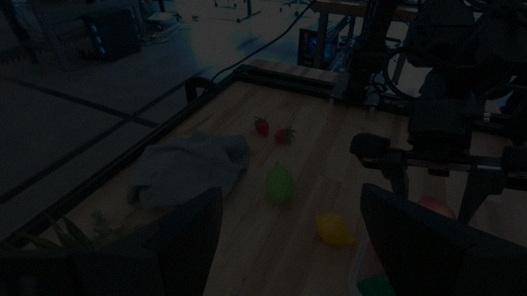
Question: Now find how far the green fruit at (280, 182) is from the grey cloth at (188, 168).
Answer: 0.157 m

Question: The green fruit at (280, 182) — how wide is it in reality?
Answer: 0.055 m

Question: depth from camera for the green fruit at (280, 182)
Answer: 0.442 m

